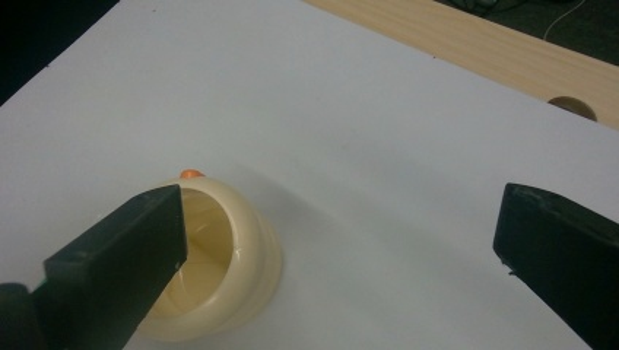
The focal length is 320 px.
Q1. Check: the point at (237, 283) nearer than 300 millimeters to camera?
A1. yes

Q2. Compute the depth of the point at (339, 25) in camera coordinates. (in mm) No need to be exact. Digits only.
A2. 367

Q3. Is the point at (73, 19) less than 990 millimeters away from where the picture was taken?
A3. yes

